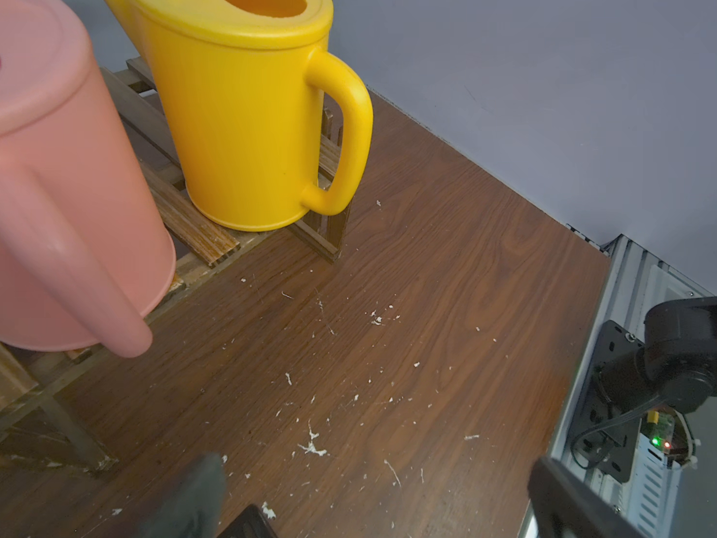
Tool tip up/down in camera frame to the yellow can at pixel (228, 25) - Up.
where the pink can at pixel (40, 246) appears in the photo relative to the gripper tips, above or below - Above.
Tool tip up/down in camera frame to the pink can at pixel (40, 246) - Up.
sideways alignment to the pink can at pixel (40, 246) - 10 cm to the left.
